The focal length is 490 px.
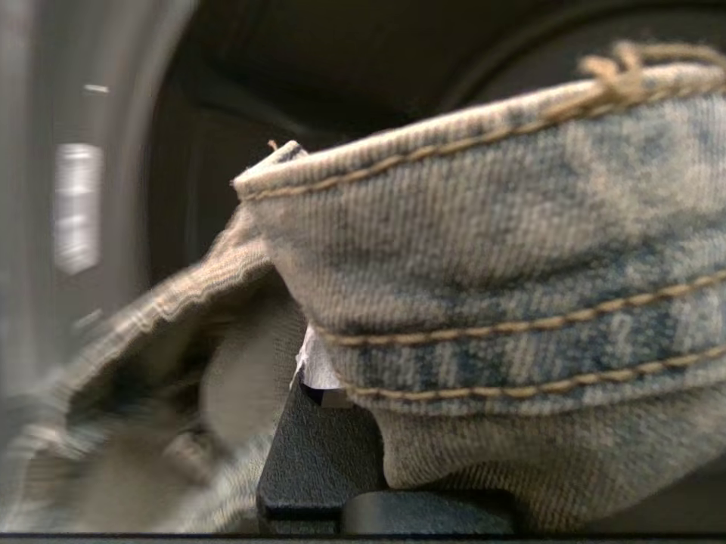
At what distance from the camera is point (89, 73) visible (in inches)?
11.85

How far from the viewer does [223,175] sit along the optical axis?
1.226 feet

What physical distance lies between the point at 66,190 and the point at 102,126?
0.057 meters

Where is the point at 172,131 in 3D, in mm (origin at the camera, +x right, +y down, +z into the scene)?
(-128, -94, 323)

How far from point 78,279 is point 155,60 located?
0.156 metres

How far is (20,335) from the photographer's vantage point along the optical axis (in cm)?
35.1

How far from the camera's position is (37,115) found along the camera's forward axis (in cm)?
32.1

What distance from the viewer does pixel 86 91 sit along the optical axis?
11.99 inches

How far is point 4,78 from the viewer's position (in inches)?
13.44

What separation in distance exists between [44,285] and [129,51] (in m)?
0.175

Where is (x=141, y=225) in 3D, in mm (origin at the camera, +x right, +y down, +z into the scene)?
(-148, -31, 322)

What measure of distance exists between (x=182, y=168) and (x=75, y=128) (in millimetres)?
70

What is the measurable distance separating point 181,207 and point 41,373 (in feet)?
0.512

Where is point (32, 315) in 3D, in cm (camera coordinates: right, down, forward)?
(-24.1, 3.2, 34.7)

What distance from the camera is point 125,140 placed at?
301 millimetres

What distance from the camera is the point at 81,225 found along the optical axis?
1.062 feet

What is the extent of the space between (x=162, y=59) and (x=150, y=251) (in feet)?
0.407

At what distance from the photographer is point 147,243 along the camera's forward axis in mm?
328
